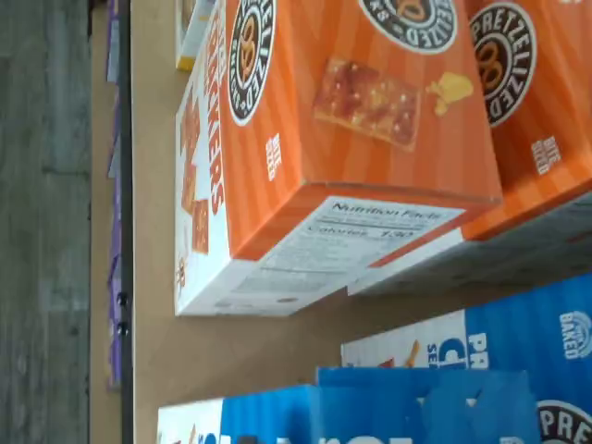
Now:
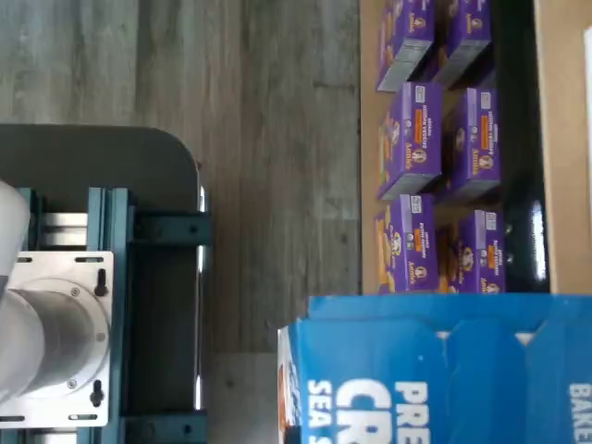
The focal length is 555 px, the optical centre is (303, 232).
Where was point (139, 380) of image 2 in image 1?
out of view
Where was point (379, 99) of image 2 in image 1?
[111, 186]
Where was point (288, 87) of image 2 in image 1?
[11, 172]
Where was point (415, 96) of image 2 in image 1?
hidden
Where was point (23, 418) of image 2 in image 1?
out of view
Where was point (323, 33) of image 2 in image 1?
[54, 120]
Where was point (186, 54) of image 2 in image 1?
out of view
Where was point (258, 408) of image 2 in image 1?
out of view
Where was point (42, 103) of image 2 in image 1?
out of view
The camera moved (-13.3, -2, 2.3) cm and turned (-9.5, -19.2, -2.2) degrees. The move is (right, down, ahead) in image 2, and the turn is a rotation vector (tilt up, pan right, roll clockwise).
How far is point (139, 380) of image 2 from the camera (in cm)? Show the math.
Match in image 1: out of view, so can't triangulate
Estimated depth ≈ 66.9 cm
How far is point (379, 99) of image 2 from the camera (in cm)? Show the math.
Match in image 1: (111, 186)
Lens distortion: small
Corrected for the turn = (111, 186) rotated by (9.5, 19.2, 2.2) degrees = (306, 92)
Parallax in x = 306 - 379 = -73 px
Pixels from centre = 306 - 303 = 3 px
Depth = (focal length * move right - pixels from centre * move ahead) / parallax = (555 * (-13.3) - 3 * 2.3) / (-73) = (-7381.5 - 6.9) / (-73) = -7388.4 / (-73) = 101.2 cm
